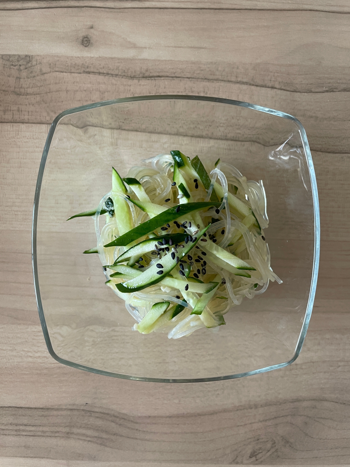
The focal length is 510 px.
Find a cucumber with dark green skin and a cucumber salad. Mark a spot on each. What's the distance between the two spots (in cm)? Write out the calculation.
Cucumber with dark green skin: at (158, 222), depth: about 23.5 cm
Cucumber salad: at (182, 242), depth: about 24.0 cm
Difference in the image plane: about 1.4 cm
Depth difference = 24.0 - 23.5 = 0.5 cm
Total distance = sqrt(difference in the image plane^2 + depth difference^2) = sqrt(1.4^2 + 0.5^2) = 1.5 cm
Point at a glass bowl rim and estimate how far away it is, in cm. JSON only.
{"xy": [195, 99], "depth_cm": 25.6}
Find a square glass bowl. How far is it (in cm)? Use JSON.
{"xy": [81, 277], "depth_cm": 27.5}
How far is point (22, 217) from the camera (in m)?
0.295
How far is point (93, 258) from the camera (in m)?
0.277
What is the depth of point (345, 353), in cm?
29.5
